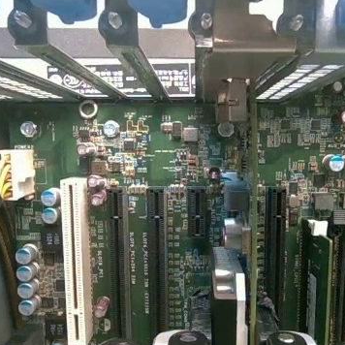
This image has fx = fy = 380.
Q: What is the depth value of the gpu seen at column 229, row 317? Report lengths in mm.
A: around 131 millimetres
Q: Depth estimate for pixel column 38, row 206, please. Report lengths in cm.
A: around 20.6 centimetres
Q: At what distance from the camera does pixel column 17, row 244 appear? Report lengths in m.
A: around 0.207 metres
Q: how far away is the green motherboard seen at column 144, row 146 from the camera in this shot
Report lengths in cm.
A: around 20.0 centimetres
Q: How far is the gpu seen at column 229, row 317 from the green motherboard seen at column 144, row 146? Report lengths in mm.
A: around 100 millimetres
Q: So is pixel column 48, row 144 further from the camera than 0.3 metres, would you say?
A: no
